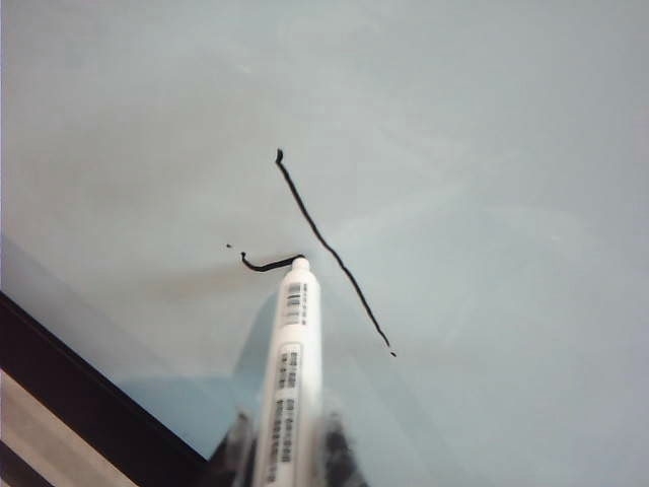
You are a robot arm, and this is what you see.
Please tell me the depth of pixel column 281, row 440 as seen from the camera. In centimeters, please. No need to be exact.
8
